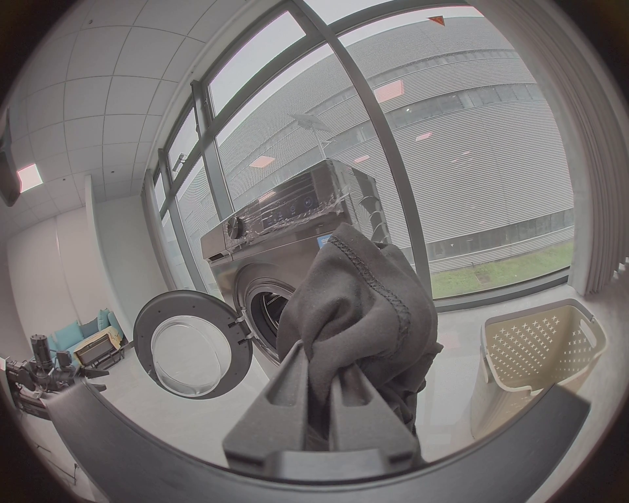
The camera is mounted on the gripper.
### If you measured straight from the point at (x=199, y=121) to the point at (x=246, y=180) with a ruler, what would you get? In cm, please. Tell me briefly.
Looks like 100.9 cm.

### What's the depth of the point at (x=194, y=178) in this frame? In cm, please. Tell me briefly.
The point at (x=194, y=178) sits about 177.2 cm away.

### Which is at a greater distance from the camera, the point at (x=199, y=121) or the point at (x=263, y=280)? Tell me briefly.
The farther one is the point at (x=199, y=121).

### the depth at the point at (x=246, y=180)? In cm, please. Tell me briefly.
That's 138.4 cm.

